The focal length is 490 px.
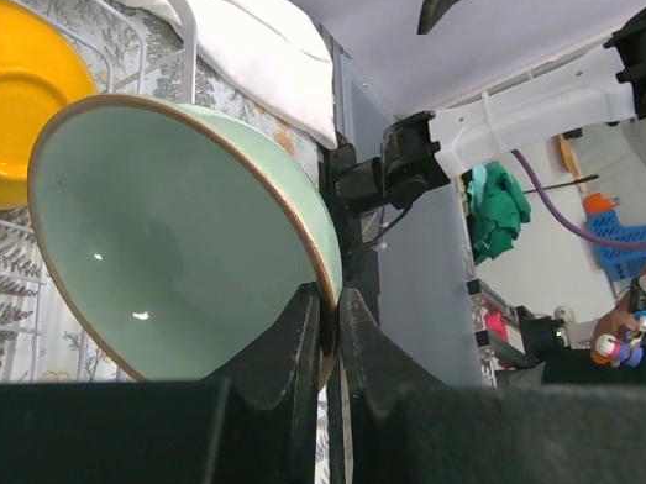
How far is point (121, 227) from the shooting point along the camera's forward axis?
0.581 feet

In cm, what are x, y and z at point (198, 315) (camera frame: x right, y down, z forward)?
(-4.8, 2.8, 18.9)

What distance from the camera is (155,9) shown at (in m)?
0.417

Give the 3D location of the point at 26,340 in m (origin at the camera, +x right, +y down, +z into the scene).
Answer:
(-0.166, 0.055, 0.273)

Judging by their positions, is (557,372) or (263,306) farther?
(557,372)

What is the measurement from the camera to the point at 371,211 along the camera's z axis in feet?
2.058

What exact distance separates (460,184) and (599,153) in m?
1.683

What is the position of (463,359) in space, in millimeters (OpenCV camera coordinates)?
(249, 208, 852)

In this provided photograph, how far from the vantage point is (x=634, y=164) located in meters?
2.344

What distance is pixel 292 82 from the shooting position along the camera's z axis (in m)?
0.590

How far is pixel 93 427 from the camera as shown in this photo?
32 mm

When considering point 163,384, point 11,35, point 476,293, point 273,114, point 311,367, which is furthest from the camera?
point 476,293

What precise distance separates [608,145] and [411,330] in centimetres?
230.5

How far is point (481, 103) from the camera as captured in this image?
50.1cm

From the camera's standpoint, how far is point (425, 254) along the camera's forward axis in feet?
2.727

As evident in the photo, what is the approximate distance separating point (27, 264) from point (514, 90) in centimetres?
44.7

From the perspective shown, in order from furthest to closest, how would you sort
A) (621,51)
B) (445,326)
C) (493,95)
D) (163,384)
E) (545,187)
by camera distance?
(545,187)
(445,326)
(493,95)
(621,51)
(163,384)

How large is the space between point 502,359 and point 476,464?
3.495ft

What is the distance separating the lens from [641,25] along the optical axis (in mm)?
426

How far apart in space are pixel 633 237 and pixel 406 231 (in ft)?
6.360

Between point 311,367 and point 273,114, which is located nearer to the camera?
point 311,367

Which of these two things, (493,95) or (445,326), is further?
(445,326)

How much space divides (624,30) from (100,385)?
540 mm
